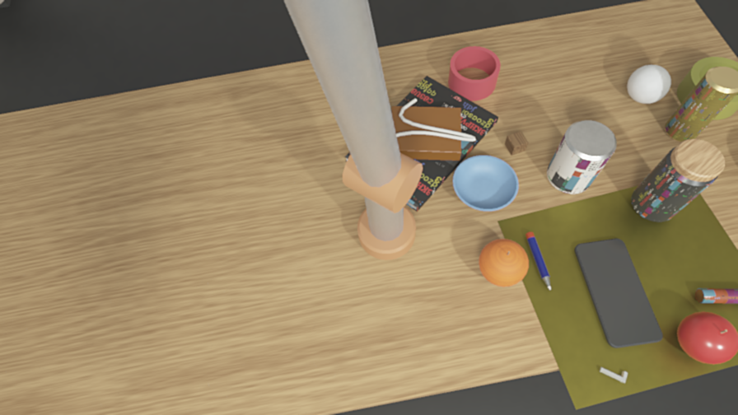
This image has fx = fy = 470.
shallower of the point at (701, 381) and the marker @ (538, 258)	The marker @ (538, 258)
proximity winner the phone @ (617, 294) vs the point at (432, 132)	The phone @ (617, 294)
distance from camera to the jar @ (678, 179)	25.4 inches
